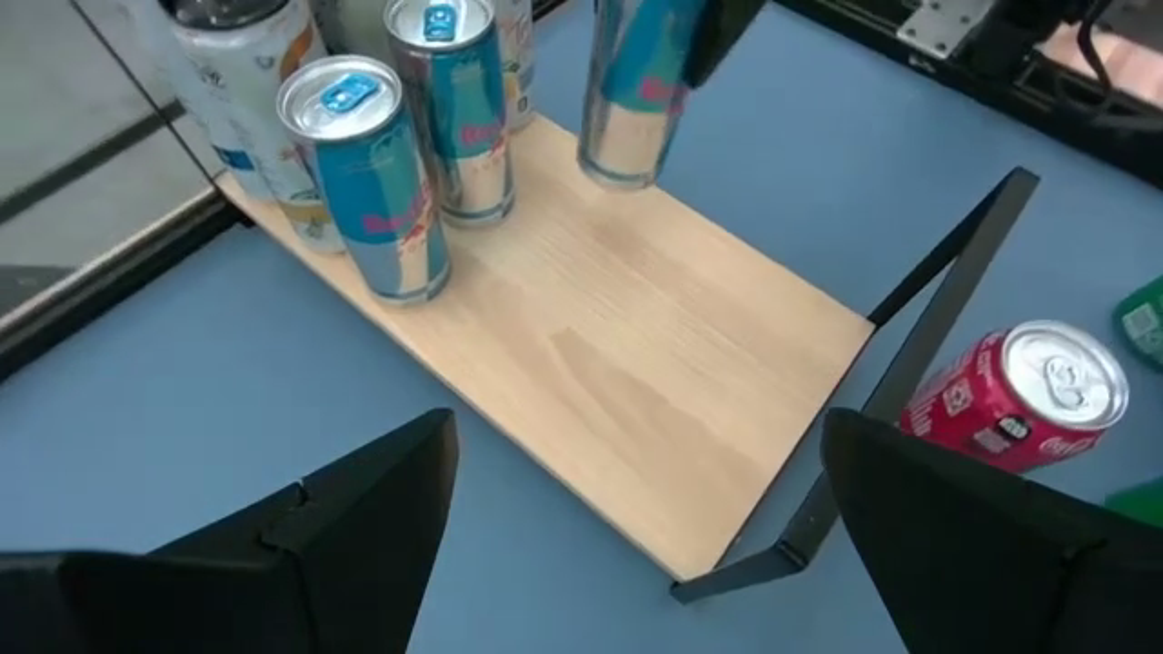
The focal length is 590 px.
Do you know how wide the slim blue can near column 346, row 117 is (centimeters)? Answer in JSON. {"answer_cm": 4.8}
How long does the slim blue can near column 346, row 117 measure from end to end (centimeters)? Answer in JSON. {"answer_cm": 13.7}
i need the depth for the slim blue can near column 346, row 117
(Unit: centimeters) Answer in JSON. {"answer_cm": 24.9}
